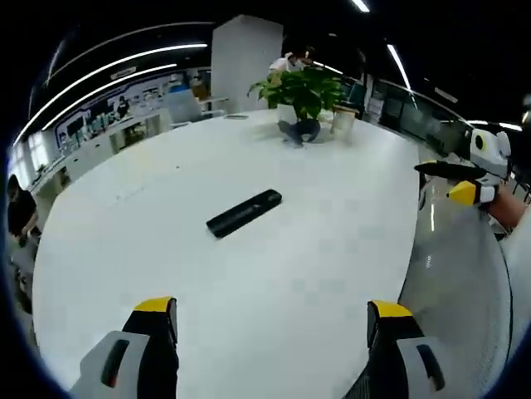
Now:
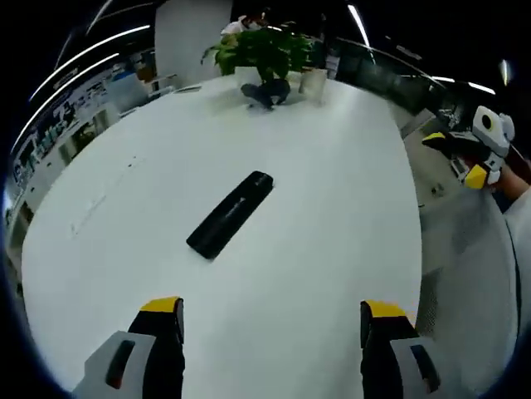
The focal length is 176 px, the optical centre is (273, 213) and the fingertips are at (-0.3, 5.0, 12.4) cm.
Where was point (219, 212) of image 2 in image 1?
[237, 210]
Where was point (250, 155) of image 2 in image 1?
[273, 177]
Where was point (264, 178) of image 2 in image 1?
[275, 196]
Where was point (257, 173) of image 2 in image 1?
[272, 191]
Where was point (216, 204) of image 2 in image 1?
[236, 206]
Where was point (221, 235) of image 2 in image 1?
[234, 225]
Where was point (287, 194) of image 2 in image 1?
[292, 209]
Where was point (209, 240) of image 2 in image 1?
[223, 226]
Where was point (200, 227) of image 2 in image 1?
[219, 216]
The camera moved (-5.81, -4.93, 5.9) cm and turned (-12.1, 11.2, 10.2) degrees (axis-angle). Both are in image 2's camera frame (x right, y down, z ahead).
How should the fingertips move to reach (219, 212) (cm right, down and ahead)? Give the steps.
Match in image 1: (237, 210)
Lens distortion: small
Without the rotation = (237, 210) rotated by (12.1, -11.2, -10.2) degrees = (194, 181)
Disparity in y = 181 - 212 = -31 px
Pixels from centre = 181 - 213 = -32 px
Depth = (focal length · move down - pixels from centre · move ahead) / disparity = (176 · (-4.93) - (-32) · 5.9) / (-31) = (-867.68 - (-188.8)) / (-31) = -678.88 / (-31) = 21.9 cm
Right of the camera ≈ -7.0 cm
Down from the camera ≈ -0.2 cm
From the fingertips = (right, down, depth) - fingertips = (-7.0, -0.2, 21.9) - (-0.3, 5.0, 12.4) = (-6.7, -5.2, 9.5) cm
Would the fingertips close on that exact spot? no
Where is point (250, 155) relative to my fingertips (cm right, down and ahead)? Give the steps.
Match in image 1: (273, 177)
Lens distortion: small
Without the rotation = (273, 177) rotated by (12.1, -11.2, -10.2) degrees = (226, 138)
Disparity in x = 226 - 250 = -24 px
Pixels from centre = 226 - 273 = -47 px
Depth = (focal length · move right - pixels from centre · move ahead) / disparity = (176 · (-5.81) - (-47) · 5.9) / (-24) = (-1022.56 - (-277.3)) / (-24) = -745.26 / (-24) = 31.1 cm
Right of the camera ≈ -4.4 cm
Down from the camera ≈ -10.7 cm
From the fingertips = (right, down, depth) - fingertips = (-4.4, -10.7, 31.1) - (-0.3, 5.0, 12.4) = (-4.1, -15.7, 18.7) cm
Would the fingertips close on that exact spot? no
